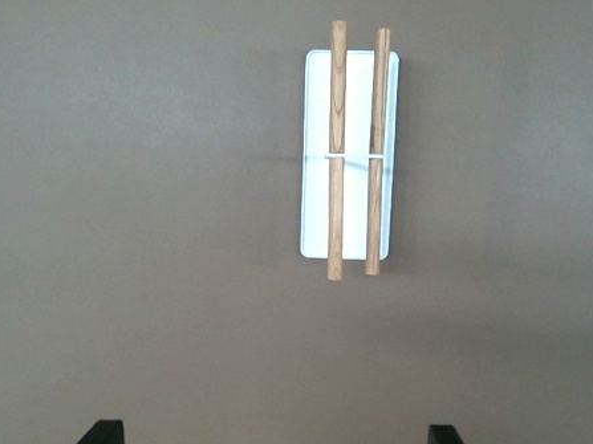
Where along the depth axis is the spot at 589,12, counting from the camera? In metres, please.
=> 0.584 metres
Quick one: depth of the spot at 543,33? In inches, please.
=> 23.2 inches
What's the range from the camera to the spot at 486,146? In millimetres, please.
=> 604 millimetres
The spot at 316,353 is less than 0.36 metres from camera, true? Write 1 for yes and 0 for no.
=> 0
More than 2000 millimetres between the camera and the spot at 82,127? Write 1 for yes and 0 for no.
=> 0
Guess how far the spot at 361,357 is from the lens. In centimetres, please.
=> 63.7 centimetres
